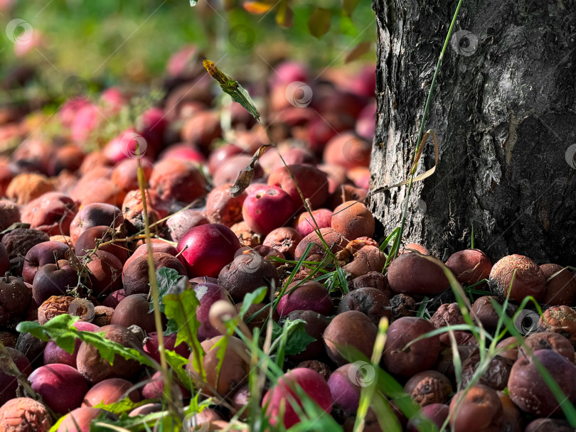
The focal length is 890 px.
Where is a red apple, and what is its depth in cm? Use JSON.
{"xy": [208, 249], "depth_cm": 88.3}
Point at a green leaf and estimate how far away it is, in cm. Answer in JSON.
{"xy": [72, 333], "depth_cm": 70.9}
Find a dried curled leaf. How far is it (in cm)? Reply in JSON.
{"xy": [416, 165], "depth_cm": 84.0}
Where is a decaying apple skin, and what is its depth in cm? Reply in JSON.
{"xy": [521, 278], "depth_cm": 78.9}
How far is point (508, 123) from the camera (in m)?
0.83
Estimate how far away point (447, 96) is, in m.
0.85
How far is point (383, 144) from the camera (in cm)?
93.6
